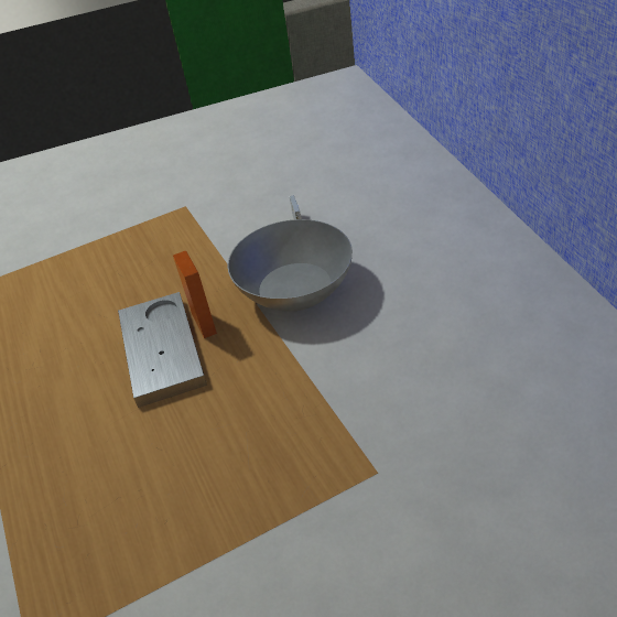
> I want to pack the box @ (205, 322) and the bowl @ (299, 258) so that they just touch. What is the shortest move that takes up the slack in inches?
1.8
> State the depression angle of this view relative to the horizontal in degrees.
42
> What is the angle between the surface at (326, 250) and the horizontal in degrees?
53
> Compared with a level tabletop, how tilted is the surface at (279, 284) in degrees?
0
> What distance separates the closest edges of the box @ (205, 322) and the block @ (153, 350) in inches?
0.3
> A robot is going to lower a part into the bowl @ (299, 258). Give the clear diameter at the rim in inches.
7.3
